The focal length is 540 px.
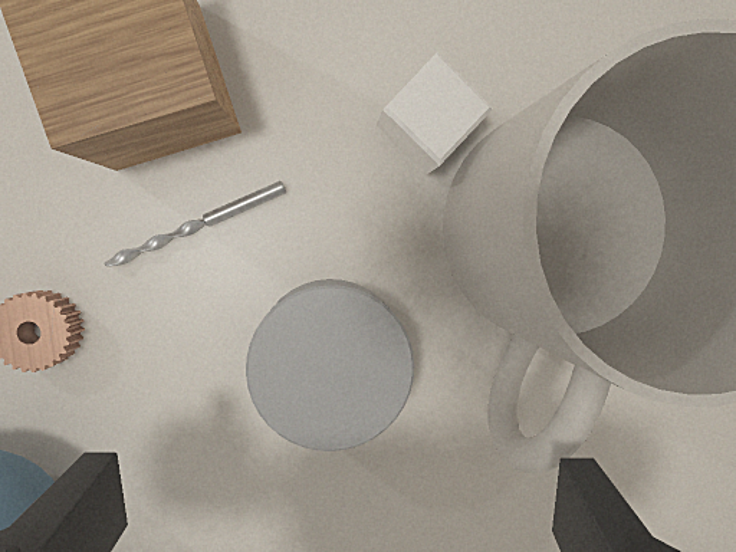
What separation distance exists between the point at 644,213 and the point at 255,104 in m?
0.157

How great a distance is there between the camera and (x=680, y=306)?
19.0 cm

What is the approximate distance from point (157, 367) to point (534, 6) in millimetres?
201

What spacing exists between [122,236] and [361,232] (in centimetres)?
9.0

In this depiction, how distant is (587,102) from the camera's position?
19.0 centimetres

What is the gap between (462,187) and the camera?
19.0cm

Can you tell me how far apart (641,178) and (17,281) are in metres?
0.242

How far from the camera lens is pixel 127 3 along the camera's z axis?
154 mm

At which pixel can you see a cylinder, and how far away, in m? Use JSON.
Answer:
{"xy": [329, 365], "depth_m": 0.181}

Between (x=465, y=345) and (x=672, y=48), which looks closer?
(x=672, y=48)

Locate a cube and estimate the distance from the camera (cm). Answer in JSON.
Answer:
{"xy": [121, 76], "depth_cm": 15.5}

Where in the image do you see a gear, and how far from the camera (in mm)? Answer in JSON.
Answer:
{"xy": [25, 337], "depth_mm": 197}

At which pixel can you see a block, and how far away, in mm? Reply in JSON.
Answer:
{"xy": [433, 114], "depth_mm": 183}

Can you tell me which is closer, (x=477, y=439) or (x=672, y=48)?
(x=672, y=48)

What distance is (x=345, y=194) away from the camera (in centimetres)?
21.0

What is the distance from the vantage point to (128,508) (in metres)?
0.211

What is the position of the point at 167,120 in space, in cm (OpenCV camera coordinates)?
(-6.0, -4.6, 16.2)

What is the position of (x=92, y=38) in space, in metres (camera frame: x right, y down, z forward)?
(-0.078, -0.067, 0.153)

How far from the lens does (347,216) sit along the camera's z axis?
0.689ft

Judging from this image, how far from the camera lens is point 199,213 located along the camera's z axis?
206 mm
